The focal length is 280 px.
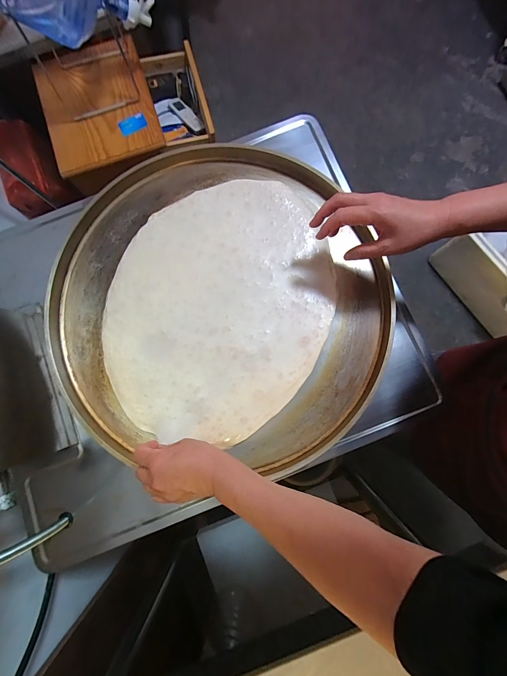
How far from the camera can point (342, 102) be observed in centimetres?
150.7

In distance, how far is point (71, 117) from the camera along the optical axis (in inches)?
35.92

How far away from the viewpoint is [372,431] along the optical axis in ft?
1.62

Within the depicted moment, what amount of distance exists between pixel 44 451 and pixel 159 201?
19.31 inches

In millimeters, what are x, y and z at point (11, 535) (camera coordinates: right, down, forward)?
(-512, 417, 591)

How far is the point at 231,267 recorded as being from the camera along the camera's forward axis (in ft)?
1.61

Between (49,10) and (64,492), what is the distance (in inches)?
42.03

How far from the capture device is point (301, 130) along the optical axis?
0.59 meters

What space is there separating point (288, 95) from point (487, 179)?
1.15 m

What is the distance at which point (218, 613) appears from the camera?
892 millimetres

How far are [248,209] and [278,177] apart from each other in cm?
9.5

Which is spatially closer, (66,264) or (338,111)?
(66,264)

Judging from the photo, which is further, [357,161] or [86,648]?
[357,161]

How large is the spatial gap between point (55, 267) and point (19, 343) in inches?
6.11

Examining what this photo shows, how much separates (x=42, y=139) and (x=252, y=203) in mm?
1170

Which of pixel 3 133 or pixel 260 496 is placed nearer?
pixel 260 496

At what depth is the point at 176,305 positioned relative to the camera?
48.1 cm

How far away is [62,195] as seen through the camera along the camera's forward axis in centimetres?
108.1

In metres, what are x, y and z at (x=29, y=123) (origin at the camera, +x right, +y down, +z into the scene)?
(-0.871, -0.834, 1.091)

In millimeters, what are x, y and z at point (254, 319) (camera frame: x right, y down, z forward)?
(1, -32, 478)

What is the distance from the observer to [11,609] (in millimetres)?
555

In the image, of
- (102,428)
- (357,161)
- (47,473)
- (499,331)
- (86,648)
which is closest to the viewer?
(102,428)

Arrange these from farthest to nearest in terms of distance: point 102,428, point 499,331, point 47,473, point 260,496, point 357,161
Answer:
point 357,161 > point 499,331 > point 47,473 > point 102,428 > point 260,496
